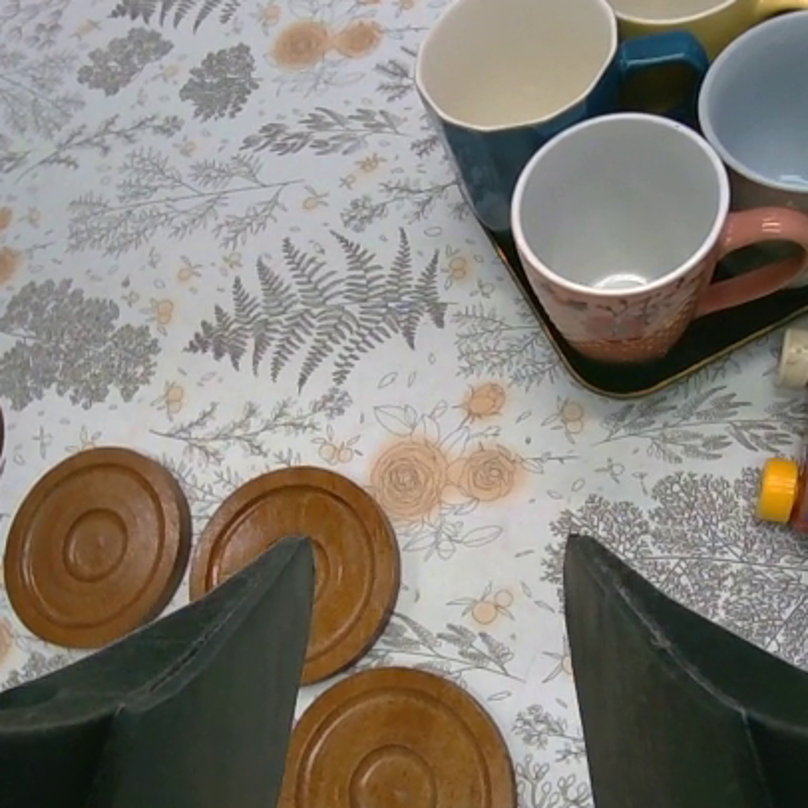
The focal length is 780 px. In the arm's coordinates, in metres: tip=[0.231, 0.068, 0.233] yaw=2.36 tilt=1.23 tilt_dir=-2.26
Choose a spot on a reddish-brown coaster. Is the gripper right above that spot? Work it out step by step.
Reddish-brown coaster: pixel (397, 791)
Going straight down, the gripper lands at: (566, 654)
Gap right in the picture: about -0.077 m
Gap up in the picture: about -0.058 m
Picture right, in the arm's axes = (cos(yaw), sin(yaw)) = (cos(2.36), sin(2.36)) = (-0.710, 0.704)
Picture up, in the arm's axes = (-sin(yaw), cos(yaw)) = (-0.704, -0.710)
Move = gap right * picture right + gap up * picture up = -0.077 * (-0.710, 0.704) + (-0.058) * (-0.704, -0.710) = (0.096, -0.013) m
New position = tip + move = (0.231, 0.068) + (0.096, -0.013) = (0.327, 0.055) m
Distance to move = sqrt(0.096^2 + (-0.013)^2) = 0.097 m
Lined up (within 0.02 m)? 0.097 >= 0.02, so no
